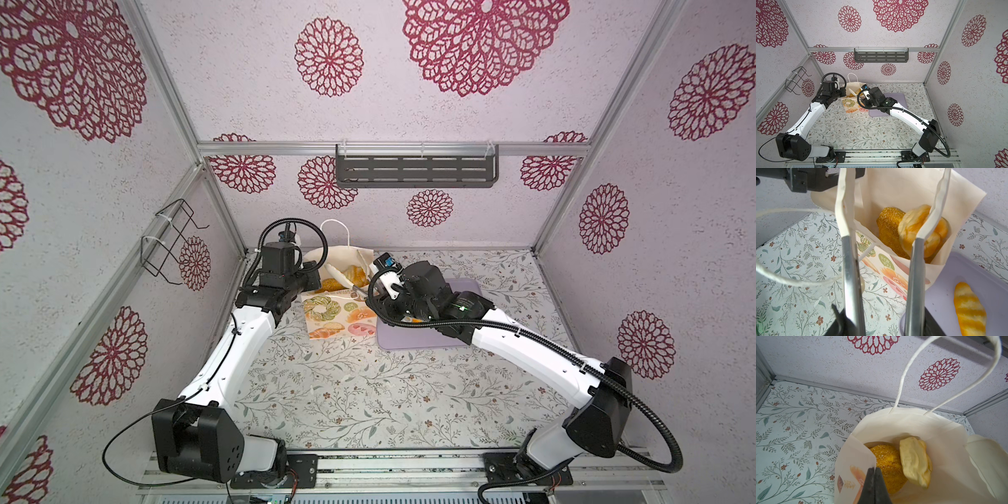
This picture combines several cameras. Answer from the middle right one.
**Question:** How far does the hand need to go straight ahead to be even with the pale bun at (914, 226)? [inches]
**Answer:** 5.4 inches.

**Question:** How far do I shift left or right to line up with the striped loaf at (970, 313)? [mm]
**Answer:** Right by 193 millimeters.

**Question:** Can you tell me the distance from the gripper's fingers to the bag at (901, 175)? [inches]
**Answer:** 8.8 inches.

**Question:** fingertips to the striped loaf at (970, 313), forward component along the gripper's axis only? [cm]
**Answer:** 12.9 centimeters.

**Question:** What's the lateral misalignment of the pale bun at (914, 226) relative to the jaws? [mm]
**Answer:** Right by 49 millimeters.

